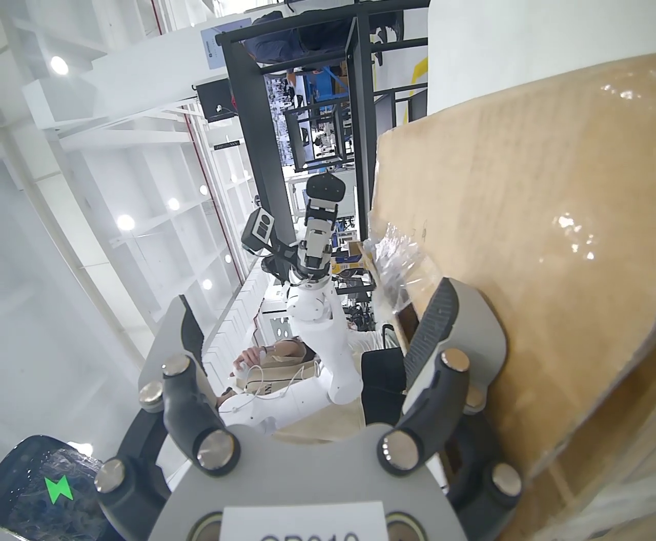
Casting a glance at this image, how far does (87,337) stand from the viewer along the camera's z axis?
116.72 inches

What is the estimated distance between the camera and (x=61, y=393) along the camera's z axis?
255.7 centimetres

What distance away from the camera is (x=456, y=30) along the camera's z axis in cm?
36.0

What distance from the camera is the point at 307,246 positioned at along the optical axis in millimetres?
386

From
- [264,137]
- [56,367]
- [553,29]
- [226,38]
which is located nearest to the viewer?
[553,29]

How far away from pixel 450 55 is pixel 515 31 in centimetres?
18.0

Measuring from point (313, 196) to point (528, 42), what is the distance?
0.306 m

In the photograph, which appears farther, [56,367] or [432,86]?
[56,367]

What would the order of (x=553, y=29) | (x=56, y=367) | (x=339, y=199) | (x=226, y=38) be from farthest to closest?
(x=56, y=367) → (x=226, y=38) → (x=339, y=199) → (x=553, y=29)

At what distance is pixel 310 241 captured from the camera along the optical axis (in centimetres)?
38.2

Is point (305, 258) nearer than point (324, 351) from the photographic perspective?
Yes

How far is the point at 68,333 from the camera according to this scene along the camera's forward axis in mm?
2753

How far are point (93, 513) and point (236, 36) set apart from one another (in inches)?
37.85

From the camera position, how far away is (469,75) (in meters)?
0.352

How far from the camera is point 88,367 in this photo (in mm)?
2910

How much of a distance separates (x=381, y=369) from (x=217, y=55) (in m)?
3.580

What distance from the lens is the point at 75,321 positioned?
9.325 ft

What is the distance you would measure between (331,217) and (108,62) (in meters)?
4.151

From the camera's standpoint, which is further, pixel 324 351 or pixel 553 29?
pixel 324 351

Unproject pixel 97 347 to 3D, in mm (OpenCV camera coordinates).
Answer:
(-2957, 1076, 3065)

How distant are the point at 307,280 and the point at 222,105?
11.478ft

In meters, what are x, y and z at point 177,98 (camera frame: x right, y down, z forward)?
(-1.822, -2.042, 2.916)

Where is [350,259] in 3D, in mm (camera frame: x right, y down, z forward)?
(90, -15, 873)
